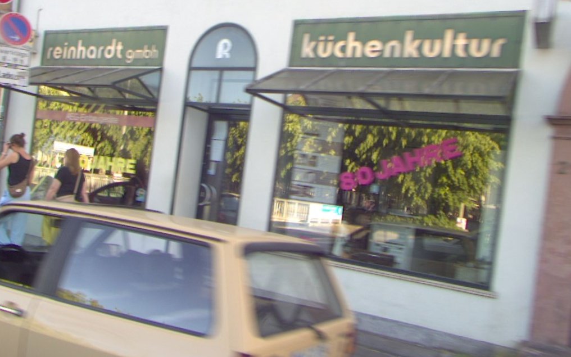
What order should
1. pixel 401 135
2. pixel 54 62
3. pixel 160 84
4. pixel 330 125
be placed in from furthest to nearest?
1. pixel 401 135
2. pixel 54 62
3. pixel 160 84
4. pixel 330 125

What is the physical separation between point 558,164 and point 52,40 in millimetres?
7772

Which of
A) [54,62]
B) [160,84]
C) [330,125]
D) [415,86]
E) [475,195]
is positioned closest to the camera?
[415,86]

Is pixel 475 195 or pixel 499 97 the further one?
pixel 475 195

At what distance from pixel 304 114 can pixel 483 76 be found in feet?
7.43

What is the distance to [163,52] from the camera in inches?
319

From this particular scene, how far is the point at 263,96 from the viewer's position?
6.63 meters

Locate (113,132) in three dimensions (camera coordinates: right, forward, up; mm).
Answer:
(-3343, 10560, 860)

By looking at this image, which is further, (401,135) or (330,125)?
(401,135)

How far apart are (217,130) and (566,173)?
15.4ft

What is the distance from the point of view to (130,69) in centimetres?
814

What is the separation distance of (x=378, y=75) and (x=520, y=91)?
1.44 metres

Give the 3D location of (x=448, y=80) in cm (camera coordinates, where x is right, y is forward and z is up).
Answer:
(162, 578, 95)

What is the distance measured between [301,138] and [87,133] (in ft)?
15.6

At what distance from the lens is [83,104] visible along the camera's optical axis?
9816 millimetres

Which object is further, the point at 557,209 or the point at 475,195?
the point at 475,195

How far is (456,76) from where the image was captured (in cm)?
592

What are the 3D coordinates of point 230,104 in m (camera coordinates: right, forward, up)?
(-0.76, 7.49, 0.96)

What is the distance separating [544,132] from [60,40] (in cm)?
737

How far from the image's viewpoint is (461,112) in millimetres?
6774

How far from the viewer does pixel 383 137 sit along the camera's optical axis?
11.2 m

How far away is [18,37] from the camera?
6.96 m

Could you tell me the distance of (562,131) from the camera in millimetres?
5776
